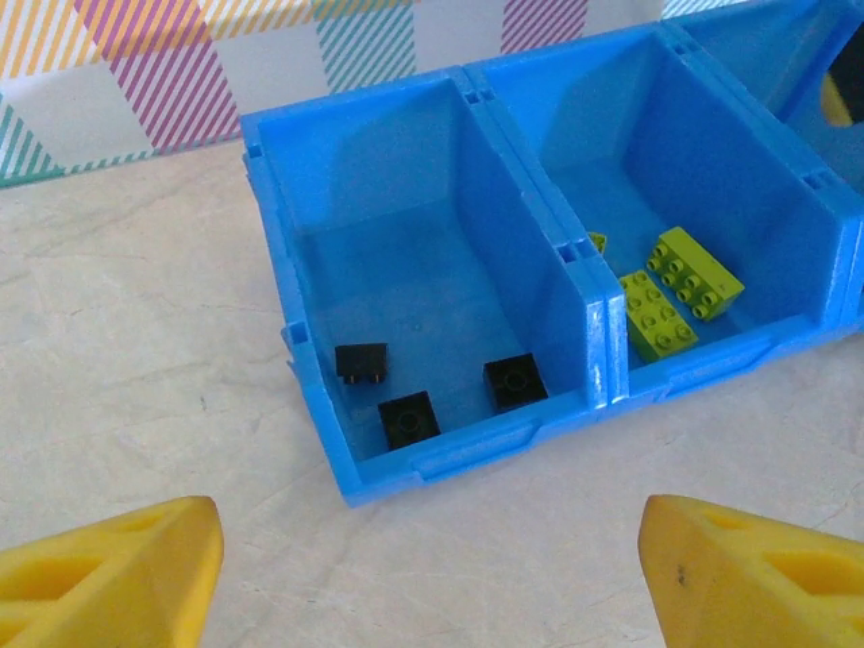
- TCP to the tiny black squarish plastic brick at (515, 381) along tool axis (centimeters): 21.6
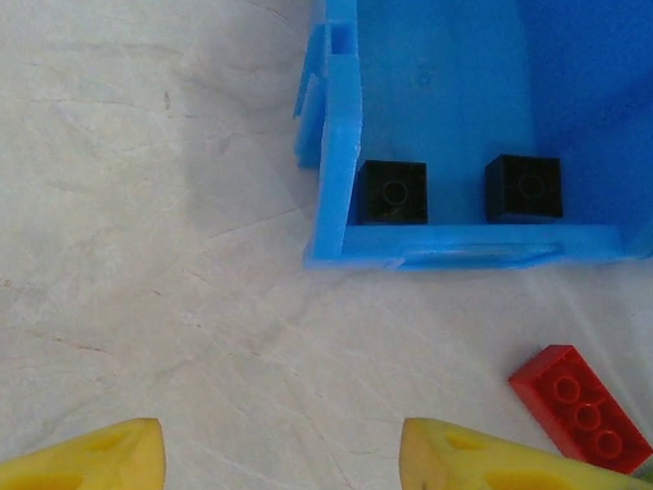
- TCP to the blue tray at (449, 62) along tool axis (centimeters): 24.0
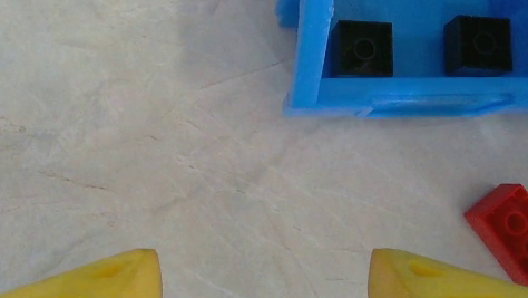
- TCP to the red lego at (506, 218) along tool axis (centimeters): 12.2
